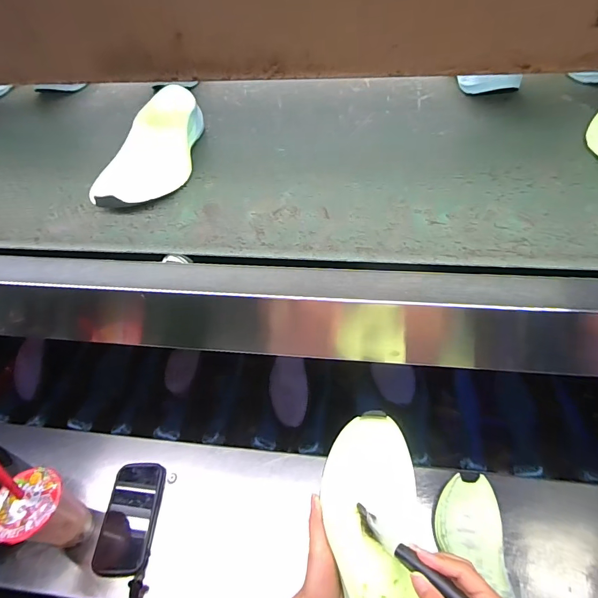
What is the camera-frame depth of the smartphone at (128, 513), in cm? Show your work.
Edges: (144, 463), (116, 577)
Actual span across the view ≈ 19.0 cm
Span in the image = √((144 − 116)² + (577 − 463)²) = 117 px
Focal length ≈ 390 px
Distance = focal length × actual span ÷ span in the image = 390 × 19.0 ÷ 117 = 63.3 cm
